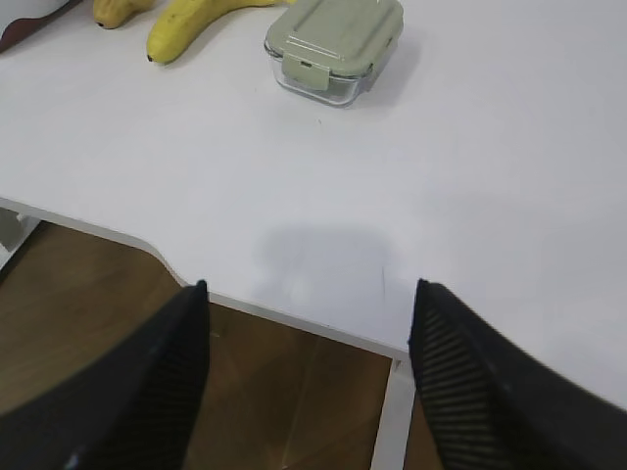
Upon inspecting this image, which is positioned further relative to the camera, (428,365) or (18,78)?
(18,78)

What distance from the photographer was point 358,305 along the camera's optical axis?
1.133 feet

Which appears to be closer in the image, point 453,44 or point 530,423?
point 530,423

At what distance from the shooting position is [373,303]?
34.7 cm

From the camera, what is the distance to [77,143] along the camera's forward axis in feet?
1.362

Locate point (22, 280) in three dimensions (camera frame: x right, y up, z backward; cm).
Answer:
(-75.4, -16.4, -124.7)

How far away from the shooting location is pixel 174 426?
9.4 centimetres

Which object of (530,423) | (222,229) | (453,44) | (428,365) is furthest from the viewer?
(453,44)

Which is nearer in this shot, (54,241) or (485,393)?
(485,393)

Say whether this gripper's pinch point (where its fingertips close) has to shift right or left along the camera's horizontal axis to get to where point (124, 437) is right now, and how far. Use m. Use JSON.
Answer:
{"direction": "left", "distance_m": 0.026}

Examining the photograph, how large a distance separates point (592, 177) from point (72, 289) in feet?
3.947

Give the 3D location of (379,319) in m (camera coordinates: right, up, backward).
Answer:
(0.045, -0.073, -0.340)

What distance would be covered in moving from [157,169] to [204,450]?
0.825 metres

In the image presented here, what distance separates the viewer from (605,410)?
0.069 meters

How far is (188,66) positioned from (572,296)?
15.93 inches

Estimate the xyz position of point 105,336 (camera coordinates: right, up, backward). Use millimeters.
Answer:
(-507, -289, -1168)

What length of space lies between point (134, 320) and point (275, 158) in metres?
0.929

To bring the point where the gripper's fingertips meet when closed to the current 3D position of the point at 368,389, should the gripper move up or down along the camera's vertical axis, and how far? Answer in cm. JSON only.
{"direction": "down", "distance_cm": 37.6}

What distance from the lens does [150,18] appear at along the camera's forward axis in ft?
1.739

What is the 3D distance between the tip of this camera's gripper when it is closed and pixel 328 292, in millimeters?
231

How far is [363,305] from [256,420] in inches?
32.93

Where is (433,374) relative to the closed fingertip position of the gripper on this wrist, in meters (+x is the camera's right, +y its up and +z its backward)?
(0.027, -0.009, 0.015)

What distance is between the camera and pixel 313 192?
1.325ft

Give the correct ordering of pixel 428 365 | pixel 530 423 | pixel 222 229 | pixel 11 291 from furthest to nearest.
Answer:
pixel 11 291
pixel 222 229
pixel 428 365
pixel 530 423

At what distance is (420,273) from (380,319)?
51 mm

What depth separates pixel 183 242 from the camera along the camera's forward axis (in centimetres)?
36.5

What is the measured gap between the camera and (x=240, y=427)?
1.058 metres
